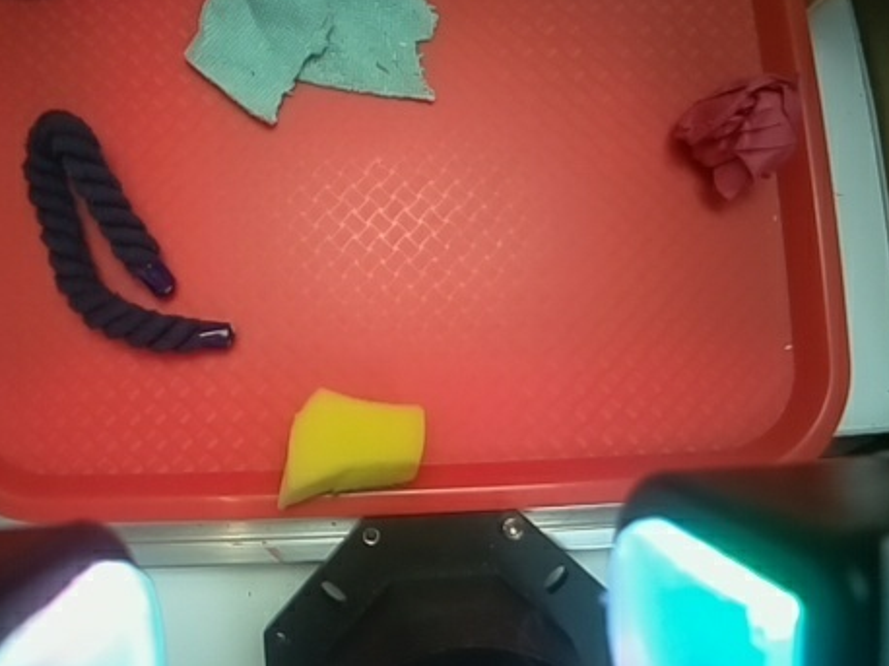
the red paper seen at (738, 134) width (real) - 0.049 m
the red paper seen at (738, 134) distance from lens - 0.262 m
